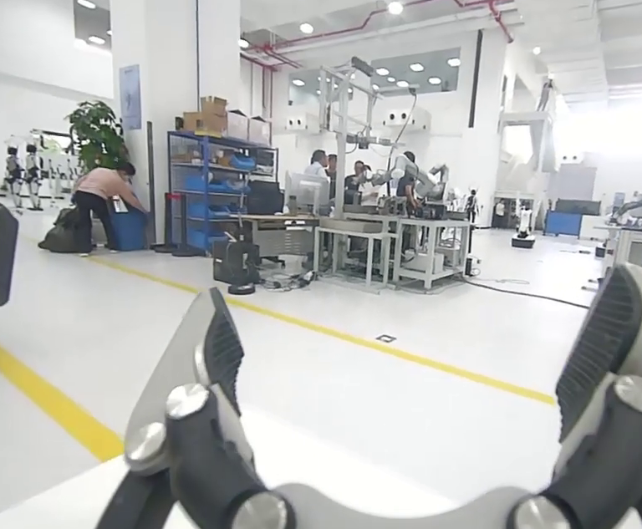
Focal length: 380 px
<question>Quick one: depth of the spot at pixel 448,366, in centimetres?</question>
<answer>The depth is 229.9 cm.</answer>
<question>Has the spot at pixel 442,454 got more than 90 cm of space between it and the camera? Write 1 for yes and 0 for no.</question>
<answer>1</answer>
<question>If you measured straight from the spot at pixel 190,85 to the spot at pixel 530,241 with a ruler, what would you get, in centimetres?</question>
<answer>Best guess: 569.8 cm.</answer>
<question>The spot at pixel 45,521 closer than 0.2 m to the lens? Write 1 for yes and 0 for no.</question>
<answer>0</answer>
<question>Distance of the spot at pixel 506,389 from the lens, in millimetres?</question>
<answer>Roughly 1990 mm.</answer>
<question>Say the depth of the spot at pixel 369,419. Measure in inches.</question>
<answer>I'd say 70.3 in.</answer>
